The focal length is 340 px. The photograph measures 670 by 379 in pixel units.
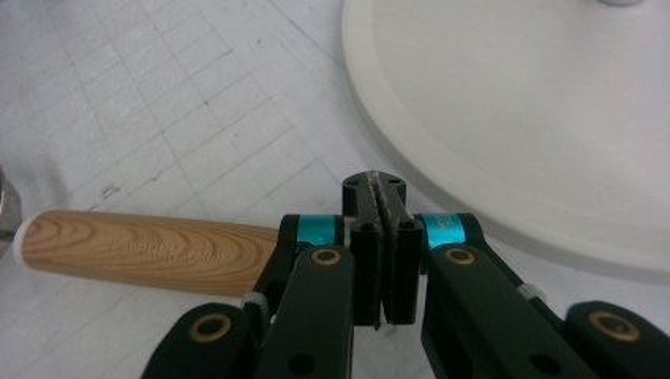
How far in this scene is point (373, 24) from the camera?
14.2cm

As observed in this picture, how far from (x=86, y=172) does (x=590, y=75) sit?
8.01 inches

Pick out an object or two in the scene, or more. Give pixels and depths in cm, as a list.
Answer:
- handle (149,253): 10.9 cm

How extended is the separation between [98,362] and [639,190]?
0.594ft

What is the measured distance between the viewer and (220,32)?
173 millimetres

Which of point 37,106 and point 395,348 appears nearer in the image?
point 395,348

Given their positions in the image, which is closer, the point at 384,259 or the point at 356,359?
the point at 384,259

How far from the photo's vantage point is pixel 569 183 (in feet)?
0.337

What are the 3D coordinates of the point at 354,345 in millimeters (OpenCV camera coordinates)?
(6, 48, 106)

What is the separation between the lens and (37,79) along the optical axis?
184 millimetres

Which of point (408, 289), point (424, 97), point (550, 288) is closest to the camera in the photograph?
point (408, 289)

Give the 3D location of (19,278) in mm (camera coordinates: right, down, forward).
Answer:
(-127, 36, 137)

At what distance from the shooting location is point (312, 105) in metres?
0.145

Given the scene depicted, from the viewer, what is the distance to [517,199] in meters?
0.104

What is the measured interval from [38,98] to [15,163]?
38 millimetres

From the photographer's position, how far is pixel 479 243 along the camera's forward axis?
7.6 centimetres

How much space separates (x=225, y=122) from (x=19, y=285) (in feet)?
0.340

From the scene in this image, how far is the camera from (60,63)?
0.611ft
